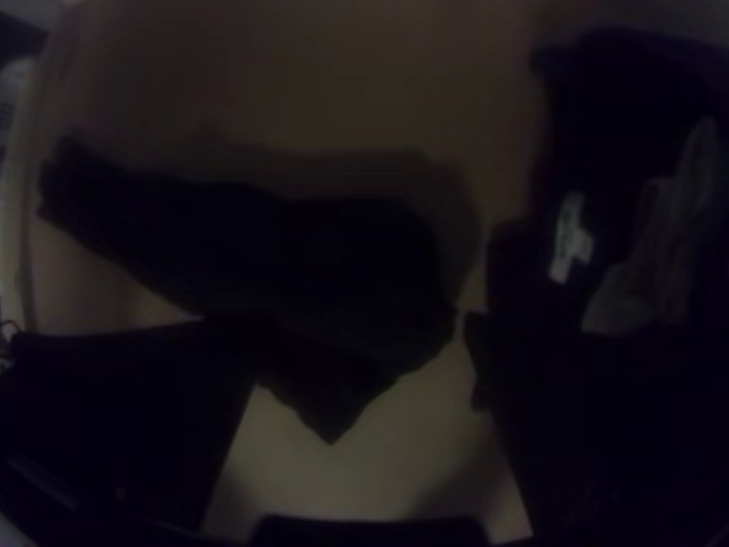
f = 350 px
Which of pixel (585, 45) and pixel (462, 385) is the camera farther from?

pixel (462, 385)

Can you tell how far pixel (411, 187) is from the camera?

9.8 inches

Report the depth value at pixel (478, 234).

9.5 inches

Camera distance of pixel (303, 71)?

10.1 inches

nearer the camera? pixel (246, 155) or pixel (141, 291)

pixel (246, 155)

